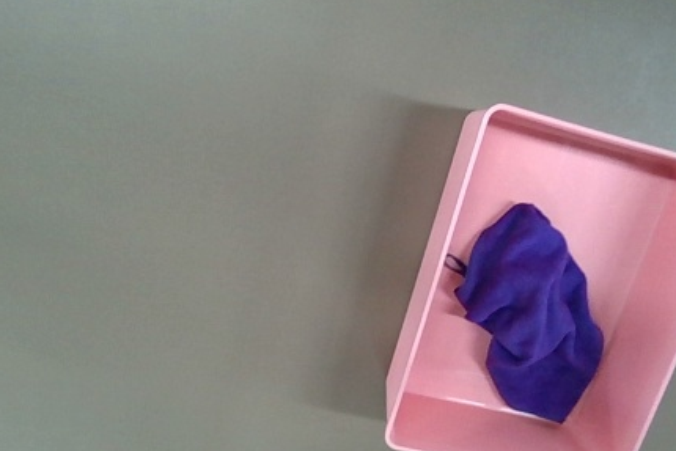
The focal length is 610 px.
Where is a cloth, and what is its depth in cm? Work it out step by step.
Pixel: (522, 289)
Edges: (491, 333), (585, 293)
Size in the image = sqrt((585 - 491)^2 + (333 - 293)^2) = 102 px
Real size ≈ 10.4 cm
Distance from the camera = focal length * real size / size in the image = 610 * 10.4 / 102 = 62.2 cm
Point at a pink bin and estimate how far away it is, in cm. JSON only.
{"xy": [648, 216], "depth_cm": 61.4}
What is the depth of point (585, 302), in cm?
62.0
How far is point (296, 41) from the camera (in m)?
0.551
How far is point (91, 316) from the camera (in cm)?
62.1
